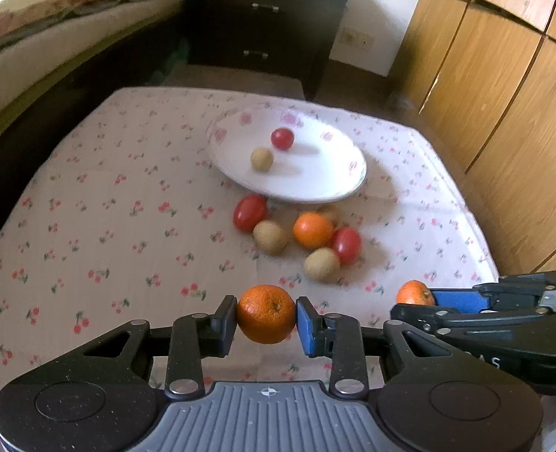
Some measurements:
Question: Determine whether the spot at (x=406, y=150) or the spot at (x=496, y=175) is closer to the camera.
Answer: spot at (x=406, y=150)

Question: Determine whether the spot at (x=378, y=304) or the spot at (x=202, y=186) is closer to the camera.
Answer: spot at (x=378, y=304)

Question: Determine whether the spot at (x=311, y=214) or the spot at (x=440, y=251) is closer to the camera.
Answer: spot at (x=311, y=214)

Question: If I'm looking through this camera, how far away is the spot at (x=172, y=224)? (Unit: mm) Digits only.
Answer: 241

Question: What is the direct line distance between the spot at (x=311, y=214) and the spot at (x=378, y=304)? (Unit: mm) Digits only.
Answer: 102

